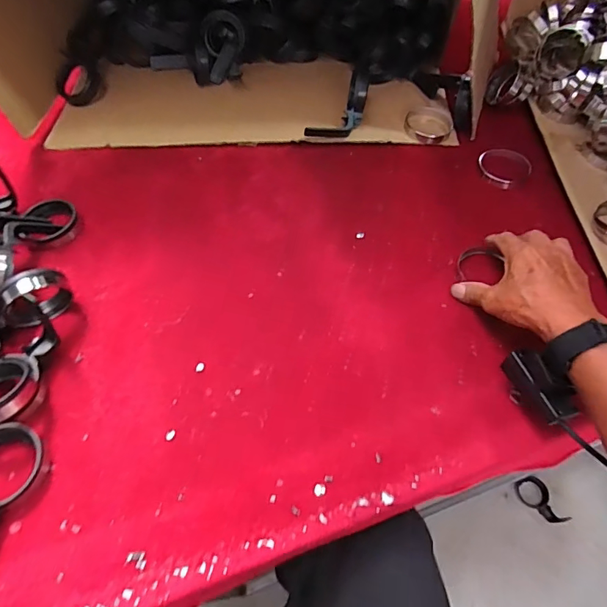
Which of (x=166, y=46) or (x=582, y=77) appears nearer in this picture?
(x=582, y=77)

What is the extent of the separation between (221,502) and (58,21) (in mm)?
824

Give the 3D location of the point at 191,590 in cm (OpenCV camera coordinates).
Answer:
(-9.0, 23.1, 35.3)

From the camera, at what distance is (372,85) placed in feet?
2.302

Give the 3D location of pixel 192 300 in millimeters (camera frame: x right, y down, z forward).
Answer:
(-130, -4, 513)

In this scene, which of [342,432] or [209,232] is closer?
[342,432]

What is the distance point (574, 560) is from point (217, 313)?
3.224 feet

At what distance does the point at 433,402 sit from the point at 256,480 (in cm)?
18.9

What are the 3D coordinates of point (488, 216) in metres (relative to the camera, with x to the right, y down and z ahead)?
(0.242, -0.114, 0.574)

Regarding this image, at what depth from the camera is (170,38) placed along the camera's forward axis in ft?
2.418

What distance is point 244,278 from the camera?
52.8cm

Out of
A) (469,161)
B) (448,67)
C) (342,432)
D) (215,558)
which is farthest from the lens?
(448,67)

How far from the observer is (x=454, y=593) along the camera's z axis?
0.935 metres

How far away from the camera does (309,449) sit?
16.43 inches

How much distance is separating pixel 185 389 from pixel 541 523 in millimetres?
959

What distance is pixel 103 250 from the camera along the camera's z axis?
56.4 centimetres

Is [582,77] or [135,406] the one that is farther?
[582,77]

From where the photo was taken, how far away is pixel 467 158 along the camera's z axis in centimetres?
63.4

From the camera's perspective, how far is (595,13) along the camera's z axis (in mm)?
672

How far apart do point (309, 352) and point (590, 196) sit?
1.389 ft

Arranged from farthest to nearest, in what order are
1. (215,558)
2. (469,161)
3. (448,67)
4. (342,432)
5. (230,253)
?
(448,67) > (469,161) > (230,253) > (342,432) > (215,558)

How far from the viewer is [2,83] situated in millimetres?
625

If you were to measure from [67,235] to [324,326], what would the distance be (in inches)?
14.22
